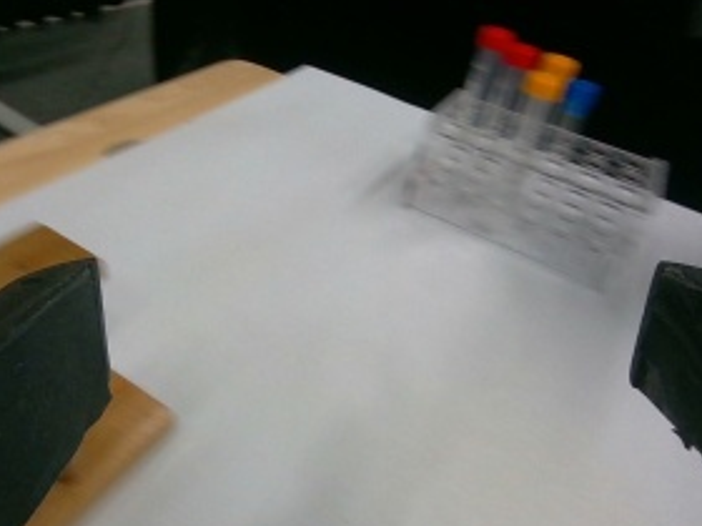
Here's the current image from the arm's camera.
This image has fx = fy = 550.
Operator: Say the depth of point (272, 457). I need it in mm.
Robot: 245 mm.
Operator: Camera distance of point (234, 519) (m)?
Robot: 0.220 m.
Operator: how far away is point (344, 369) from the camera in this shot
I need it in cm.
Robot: 29.2 cm.
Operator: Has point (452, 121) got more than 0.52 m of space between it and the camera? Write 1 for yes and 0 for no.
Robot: 0
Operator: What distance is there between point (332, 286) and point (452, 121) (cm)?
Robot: 15.3 cm.
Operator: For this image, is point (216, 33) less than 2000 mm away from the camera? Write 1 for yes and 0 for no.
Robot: 1
